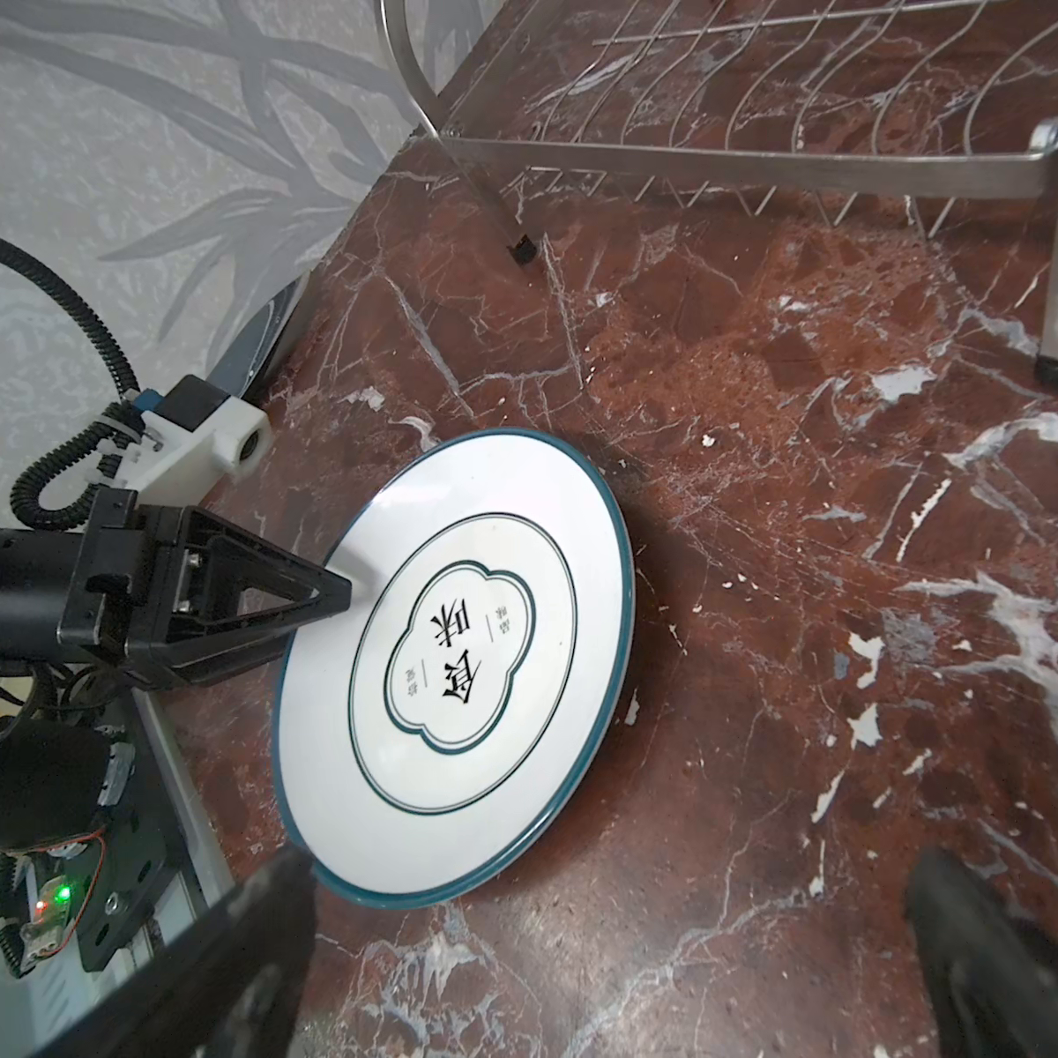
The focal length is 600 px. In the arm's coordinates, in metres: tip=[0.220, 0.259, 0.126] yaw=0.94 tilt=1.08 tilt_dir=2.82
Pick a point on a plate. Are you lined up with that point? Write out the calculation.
Plate: at (446, 692)
Spot straight below the gripper: (785, 888)
Gap right in the picture ~ -0.141 m
Gap up in the picture ~ 0.076 m
Picture right, in the arm's axes = (cos(yaw), sin(yaw)) = (cos(0.94), sin(0.94)) = (0.590, 0.808)
Picture up, in the arm's axes = (-sin(yaw), cos(yaw)) = (-0.808, 0.590)
Move = gap right * picture right + gap up * picture up = -0.141 * (0.590, 0.808) + 0.076 * (-0.808, 0.590) = (-0.145, -0.069) m
Goal = tip + move = (0.220, 0.259) + (-0.145, -0.069) = (0.075, 0.190) m
Length of the move = sqrt((-0.145)**2 + (-0.069)**2) = 0.161 m
Lined up (within 0.02 m)? 0.161 >= 0.02, so no
